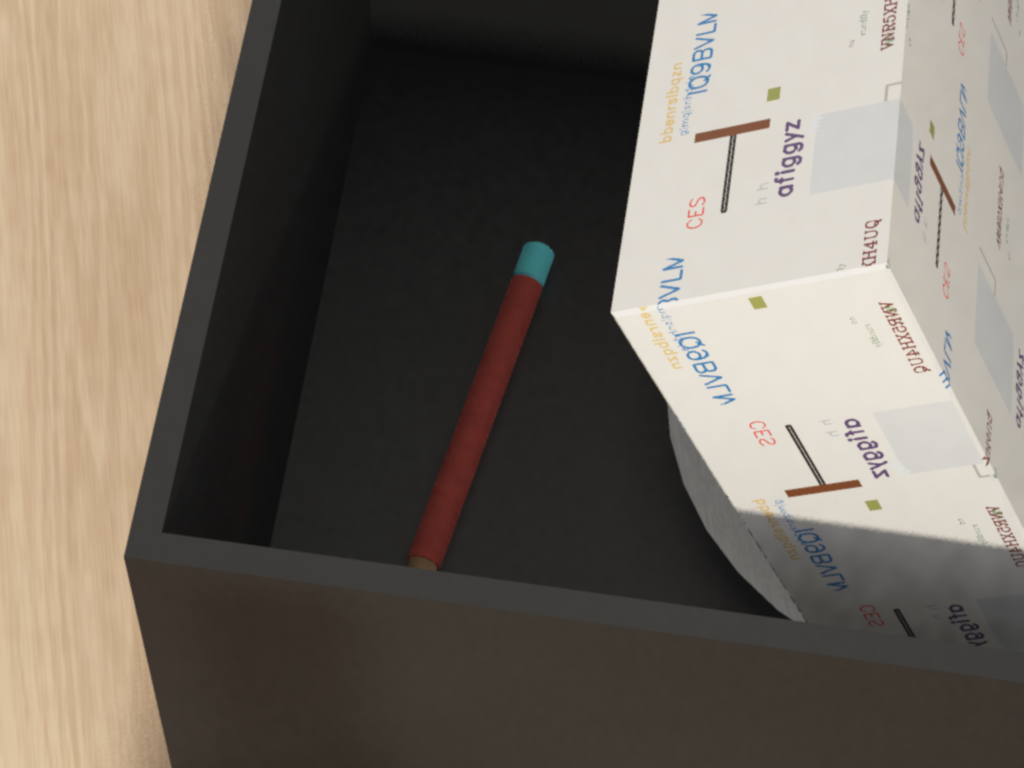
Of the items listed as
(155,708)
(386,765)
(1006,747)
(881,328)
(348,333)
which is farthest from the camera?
(348,333)

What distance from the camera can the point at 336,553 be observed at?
2.567 feet

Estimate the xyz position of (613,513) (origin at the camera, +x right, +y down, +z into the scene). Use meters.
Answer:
(0.028, 0.036, 0.790)

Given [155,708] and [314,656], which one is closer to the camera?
[314,656]

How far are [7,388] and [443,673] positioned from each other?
0.231 metres

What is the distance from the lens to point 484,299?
0.822 m

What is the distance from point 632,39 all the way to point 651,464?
13.2cm

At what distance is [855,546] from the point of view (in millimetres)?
634

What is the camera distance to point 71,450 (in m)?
0.799

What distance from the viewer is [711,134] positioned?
603mm

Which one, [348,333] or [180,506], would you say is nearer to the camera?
[180,506]

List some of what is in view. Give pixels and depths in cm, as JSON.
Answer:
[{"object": "pen", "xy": [480, 408], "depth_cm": 79.5}]

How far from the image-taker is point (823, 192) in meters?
0.578

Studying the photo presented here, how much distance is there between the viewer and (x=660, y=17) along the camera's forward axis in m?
0.634

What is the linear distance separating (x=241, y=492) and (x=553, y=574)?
10.8 cm

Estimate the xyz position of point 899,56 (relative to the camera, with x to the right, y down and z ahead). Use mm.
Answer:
(81, -68, 593)

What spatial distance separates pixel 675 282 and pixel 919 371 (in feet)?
0.174

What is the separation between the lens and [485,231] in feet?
2.735
